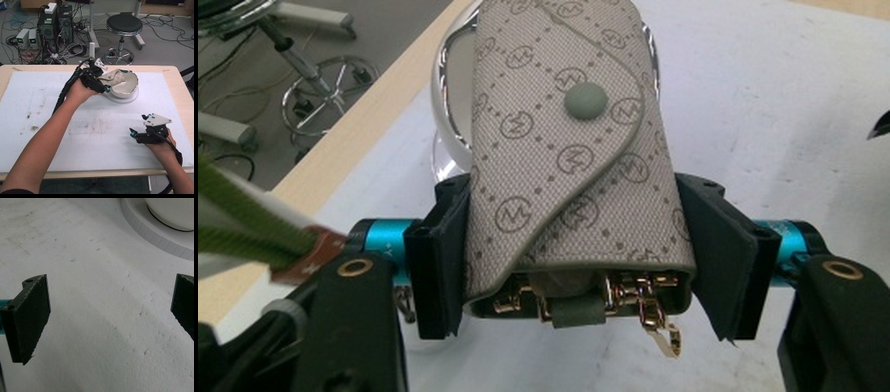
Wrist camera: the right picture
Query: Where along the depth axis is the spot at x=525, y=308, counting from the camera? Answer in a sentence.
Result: The estimated depth of the spot at x=525, y=308 from the camera is 9.1 centimeters.
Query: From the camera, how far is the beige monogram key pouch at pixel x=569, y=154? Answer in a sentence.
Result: The range from the camera to the beige monogram key pouch at pixel x=569, y=154 is 9.1 centimeters.
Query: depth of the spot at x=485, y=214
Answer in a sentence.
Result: In camera coordinates, the spot at x=485, y=214 has a depth of 9.1 centimeters.
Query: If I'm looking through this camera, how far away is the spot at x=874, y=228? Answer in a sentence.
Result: In camera coordinates, the spot at x=874, y=228 has a depth of 22.5 centimeters.
